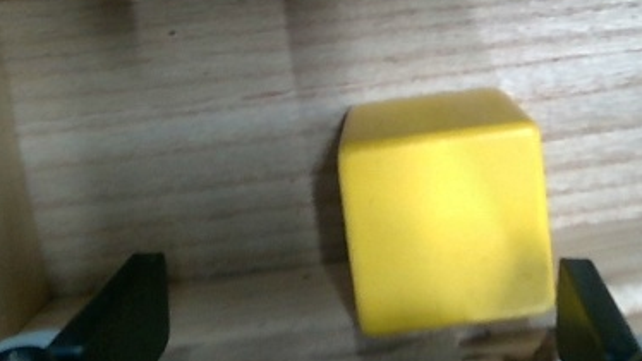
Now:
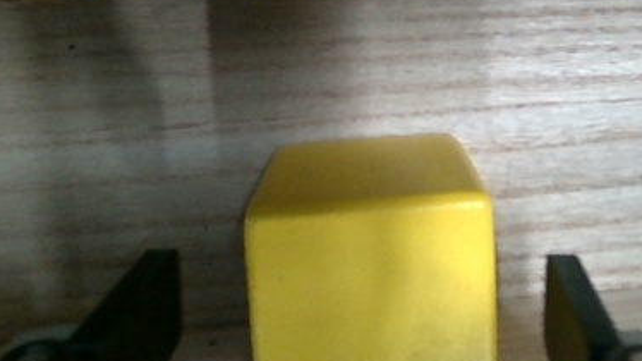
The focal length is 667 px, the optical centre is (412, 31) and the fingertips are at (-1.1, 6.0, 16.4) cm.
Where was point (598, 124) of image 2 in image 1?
[624, 72]
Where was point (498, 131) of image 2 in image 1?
[538, 83]
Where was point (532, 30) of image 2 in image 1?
out of view
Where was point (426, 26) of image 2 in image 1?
out of view
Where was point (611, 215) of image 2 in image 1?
out of view
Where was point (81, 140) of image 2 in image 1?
[184, 111]
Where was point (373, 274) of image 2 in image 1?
[445, 194]
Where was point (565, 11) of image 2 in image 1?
out of view
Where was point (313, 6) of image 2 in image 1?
out of view
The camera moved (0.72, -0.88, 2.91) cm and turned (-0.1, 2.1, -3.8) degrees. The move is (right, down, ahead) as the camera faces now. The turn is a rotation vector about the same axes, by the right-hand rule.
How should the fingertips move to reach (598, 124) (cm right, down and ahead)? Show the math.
In image 1: (624, 72)
Lens distortion: small
With the camera's turn undone = (624, 72) rotated by (0.1, -2.1, 3.8) degrees = (594, 83)
Shift in y = 83 - 124 = -41 px
Pixels from centre = 83 - 31 = 52 px
Depth = (focal length * move down - pixels from centre * move ahead) / shift = (667 * (-0.88) - 52 * 2.91) / (-41) = (-586.96 - 151.32) / (-41) = -738.28 / (-41) = 18.0 cm
Right of the camera = (x - centre x) * depth / focal length = (598 - 412) * 18.0 / 667 = 5.0 cm
Down from the camera = (y - centre y) * depth / focal length = (124 - 31) * 18.0 / 667 = 2.5 cm
From the fingertips = (right, down, depth) - fingertips = (5.0, 2.5, 18.0) - (-1.1, 6.0, 16.4) = (6.1, -3.5, 1.6) cm
Would the fingertips close on that exact spot? no
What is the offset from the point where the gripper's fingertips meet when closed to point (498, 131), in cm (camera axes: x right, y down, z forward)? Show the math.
In image 1: (538, 83)
Lens distortion: small
With the camera's turn undone = (538, 83) rotated by (0.1, -2.1, 3.8) degrees = (509, 89)
Shift in y = 89 - 131 = -42 px
Pixels from centre = 89 - 31 = 58 px
Depth = (focal length * move down - pixels from centre * move ahead) / shift = (667 * (-0.88) - 58 * 2.91) / (-42) = (-586.96 - 168.78) / (-42) = -755.74 / (-42) = 18.0 cm
Right of the camera = (x - centre x) * depth / focal length = (498 - 412) * 18.0 / 667 = 2.3 cm
Down from the camera = (y - centre y) * depth / focal length = (131 - 31) * 18.0 / 667 = 2.7 cm
From the fingertips = (right, down, depth) - fingertips = (2.3, 2.7, 18.0) - (-1.1, 6.0, 16.4) = (3.4, -3.3, 1.6) cm
Would the fingertips close on that exact spot? no
